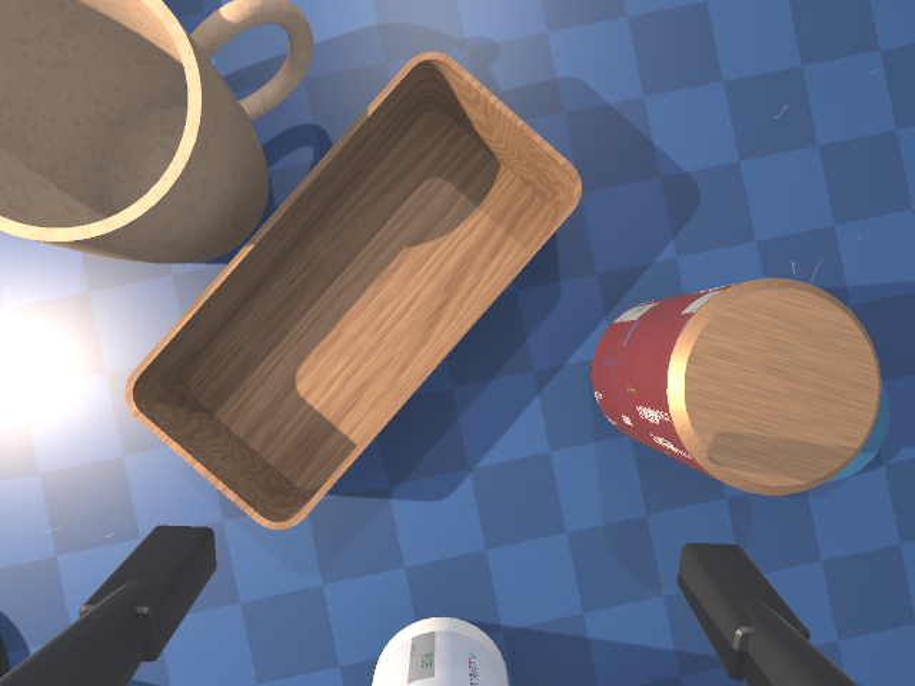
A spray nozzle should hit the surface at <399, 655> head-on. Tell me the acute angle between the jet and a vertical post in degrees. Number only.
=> 90
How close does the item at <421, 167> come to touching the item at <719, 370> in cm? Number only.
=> 5.3
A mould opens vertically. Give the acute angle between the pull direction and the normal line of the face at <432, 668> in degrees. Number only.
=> 90
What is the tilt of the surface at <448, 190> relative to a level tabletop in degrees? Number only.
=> 0
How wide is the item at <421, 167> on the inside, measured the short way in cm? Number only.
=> 8.6
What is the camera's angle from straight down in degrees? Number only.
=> 1
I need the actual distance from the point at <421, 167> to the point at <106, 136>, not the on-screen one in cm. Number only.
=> 15.3
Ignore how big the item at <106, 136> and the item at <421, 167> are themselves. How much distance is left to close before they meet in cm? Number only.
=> 1.6
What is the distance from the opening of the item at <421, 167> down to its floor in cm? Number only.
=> 5.5
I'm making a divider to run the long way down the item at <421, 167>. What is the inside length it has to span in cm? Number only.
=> 19.2
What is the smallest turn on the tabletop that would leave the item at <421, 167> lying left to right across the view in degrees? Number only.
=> 49
